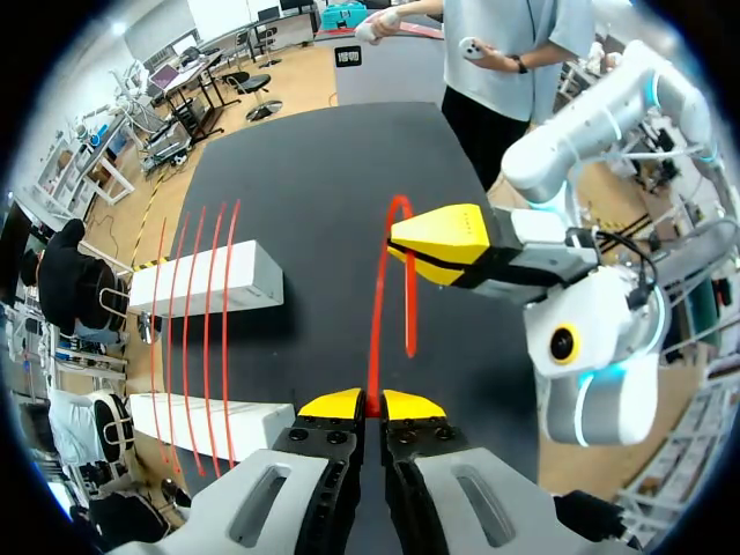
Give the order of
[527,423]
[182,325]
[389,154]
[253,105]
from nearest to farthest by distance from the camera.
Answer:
[527,423] < [182,325] < [389,154] < [253,105]

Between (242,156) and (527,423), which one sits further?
(242,156)

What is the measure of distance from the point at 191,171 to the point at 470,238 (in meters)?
2.476

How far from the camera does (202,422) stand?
0.700 ft

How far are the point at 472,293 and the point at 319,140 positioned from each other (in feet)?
1.527

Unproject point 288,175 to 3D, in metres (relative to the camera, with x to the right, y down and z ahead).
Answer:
(-0.183, -0.232, 0.455)

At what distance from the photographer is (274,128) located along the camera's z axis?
0.512 metres

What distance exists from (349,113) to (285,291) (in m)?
0.486

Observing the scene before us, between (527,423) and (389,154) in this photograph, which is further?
(389,154)

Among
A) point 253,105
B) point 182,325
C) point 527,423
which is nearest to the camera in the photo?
point 527,423

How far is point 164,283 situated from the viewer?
0.268 meters

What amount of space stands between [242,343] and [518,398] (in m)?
0.465

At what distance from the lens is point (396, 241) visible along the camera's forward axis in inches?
4.85

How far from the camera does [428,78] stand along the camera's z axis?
1.087 meters

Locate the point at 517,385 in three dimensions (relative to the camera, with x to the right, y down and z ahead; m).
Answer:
(0.233, 0.165, 0.331)

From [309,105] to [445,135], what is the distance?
76.14 inches

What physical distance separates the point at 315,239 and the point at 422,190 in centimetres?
22.2

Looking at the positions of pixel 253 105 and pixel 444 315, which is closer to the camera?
pixel 444 315

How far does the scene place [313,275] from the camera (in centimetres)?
38.7

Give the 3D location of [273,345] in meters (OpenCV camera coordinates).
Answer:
(-0.160, 0.093, 0.353)

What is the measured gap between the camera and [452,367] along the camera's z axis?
34.3 centimetres

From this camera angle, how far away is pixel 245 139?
50.7 cm

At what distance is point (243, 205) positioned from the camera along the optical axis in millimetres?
435
